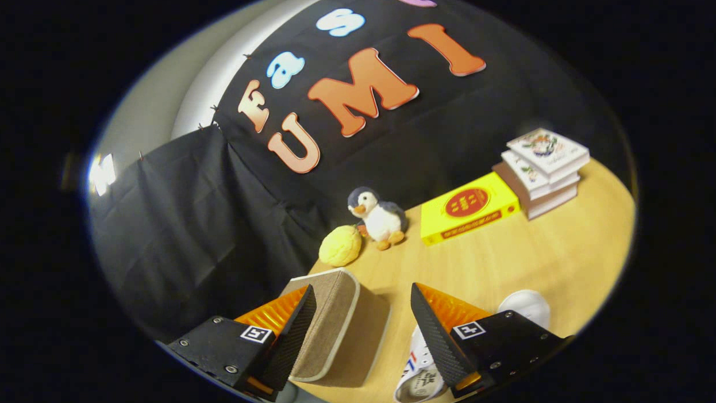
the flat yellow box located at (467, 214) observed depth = 41 cm
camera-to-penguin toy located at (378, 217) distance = 58 cm
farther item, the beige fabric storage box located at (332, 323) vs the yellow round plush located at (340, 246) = the yellow round plush
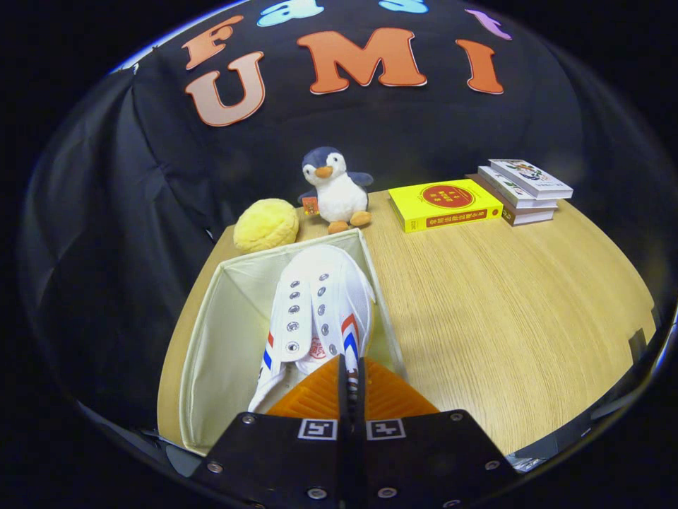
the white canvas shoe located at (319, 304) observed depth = 17 cm
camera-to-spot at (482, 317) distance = 29 cm
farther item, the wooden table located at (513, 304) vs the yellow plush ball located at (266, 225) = the yellow plush ball
